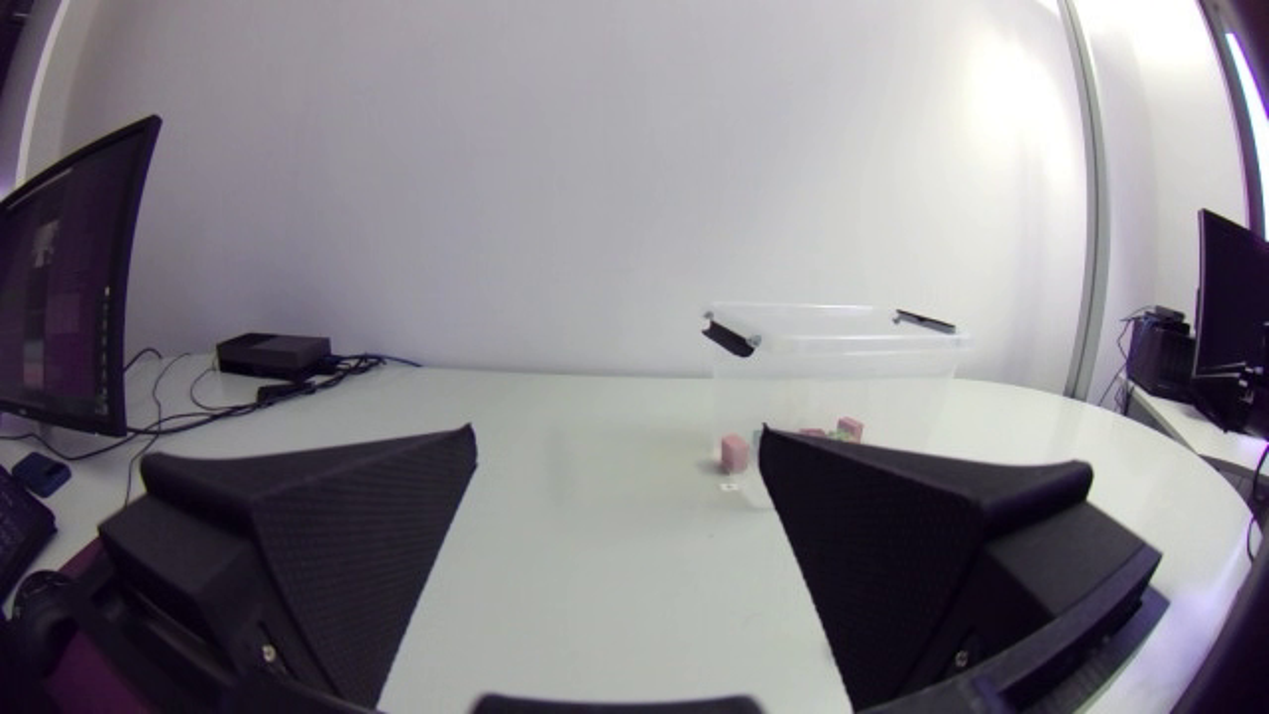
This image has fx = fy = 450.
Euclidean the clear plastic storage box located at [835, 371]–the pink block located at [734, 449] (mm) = 140
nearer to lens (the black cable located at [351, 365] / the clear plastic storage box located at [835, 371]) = clear plastic storage box
